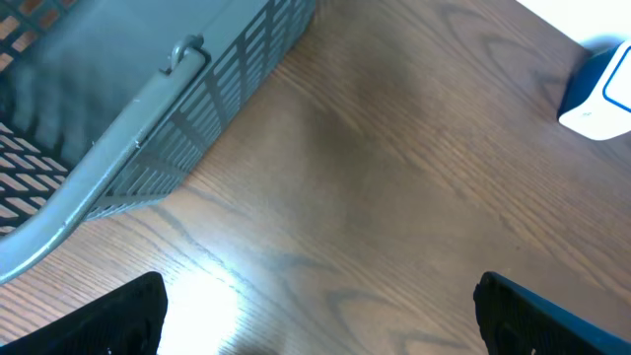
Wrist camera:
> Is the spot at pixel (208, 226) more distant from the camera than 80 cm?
no
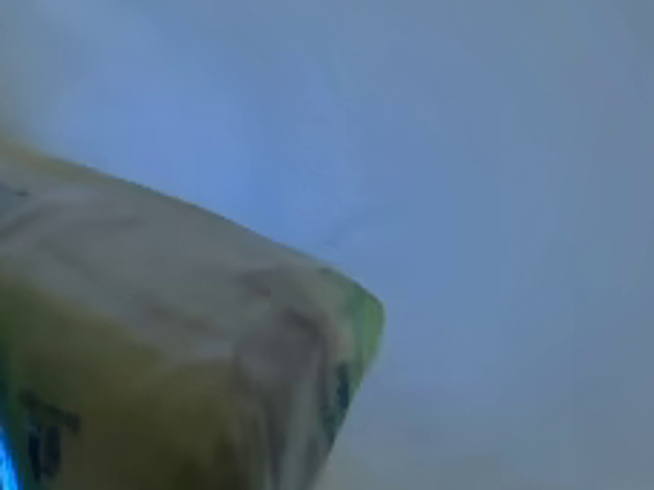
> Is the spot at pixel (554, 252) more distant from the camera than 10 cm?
yes
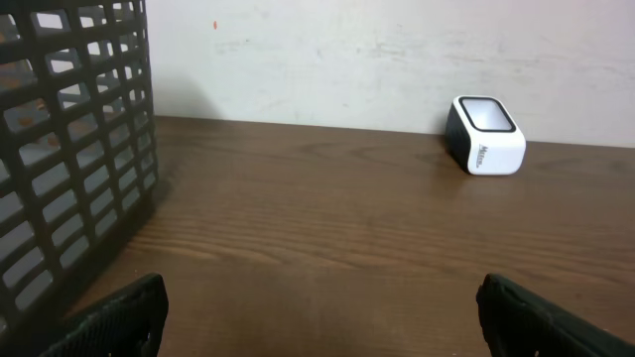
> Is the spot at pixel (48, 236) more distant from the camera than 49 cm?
no
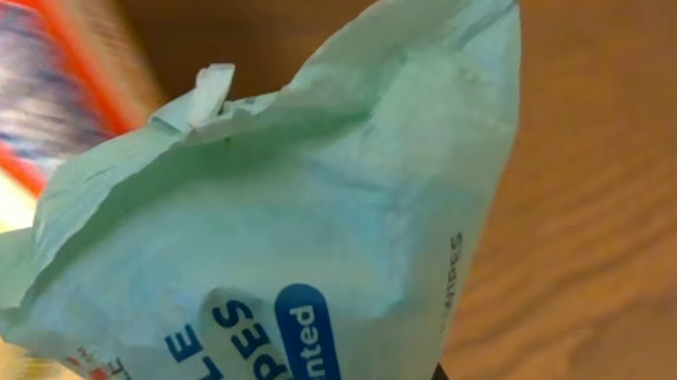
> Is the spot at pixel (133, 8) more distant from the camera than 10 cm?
yes
